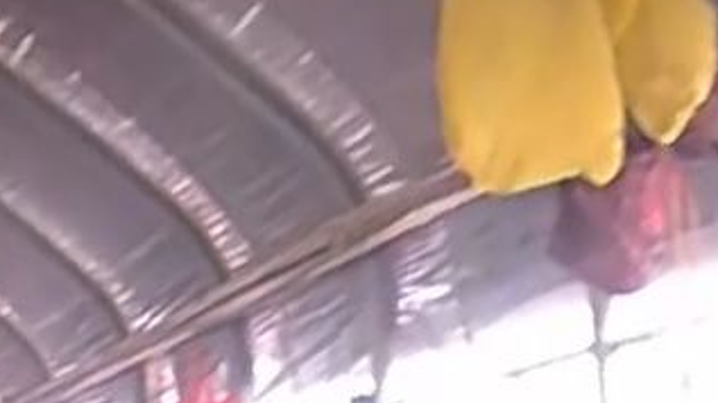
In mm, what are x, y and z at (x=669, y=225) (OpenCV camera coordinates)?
(568, 43, 2691)

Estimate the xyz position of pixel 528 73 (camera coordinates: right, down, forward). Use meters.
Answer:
(0.156, -0.117, 1.349)

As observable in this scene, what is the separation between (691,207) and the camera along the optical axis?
268.2 cm

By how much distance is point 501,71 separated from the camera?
4.452 feet

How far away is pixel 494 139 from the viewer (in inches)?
54.68

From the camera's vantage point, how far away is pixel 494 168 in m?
1.407

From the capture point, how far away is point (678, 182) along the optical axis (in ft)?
8.665

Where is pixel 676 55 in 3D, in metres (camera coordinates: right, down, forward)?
(0.331, -0.152, 1.531)

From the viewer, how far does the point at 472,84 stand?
1.435m

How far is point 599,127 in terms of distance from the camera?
53.60 inches

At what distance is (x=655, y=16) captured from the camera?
59.45 inches

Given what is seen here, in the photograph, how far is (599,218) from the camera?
5.640 feet
